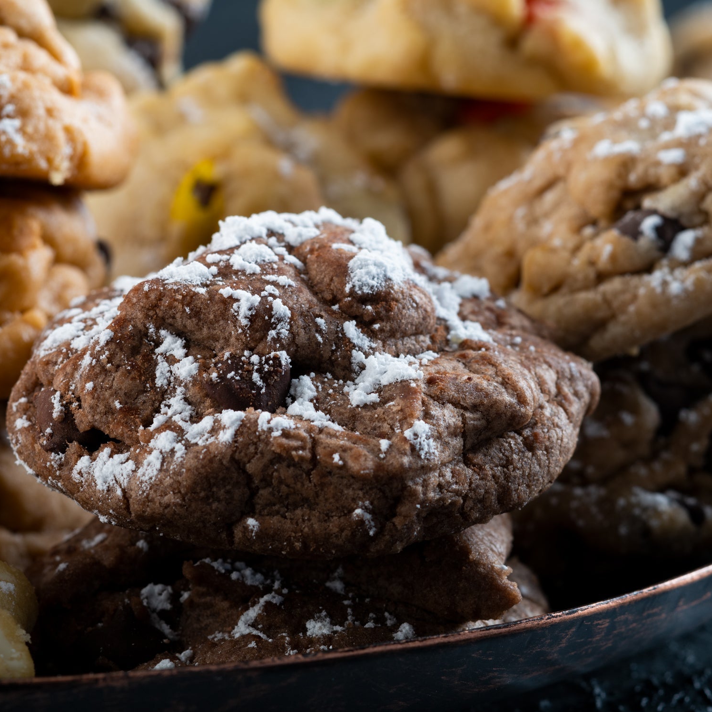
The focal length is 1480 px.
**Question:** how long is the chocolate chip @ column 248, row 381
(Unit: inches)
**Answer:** 0.4 inches.

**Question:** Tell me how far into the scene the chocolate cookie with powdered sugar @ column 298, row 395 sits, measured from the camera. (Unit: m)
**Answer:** 0.186 meters.

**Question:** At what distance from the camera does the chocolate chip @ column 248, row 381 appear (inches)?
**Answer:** 7.2 inches.

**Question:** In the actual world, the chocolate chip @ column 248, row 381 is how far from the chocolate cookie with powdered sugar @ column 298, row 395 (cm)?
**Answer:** 0.7 centimeters.

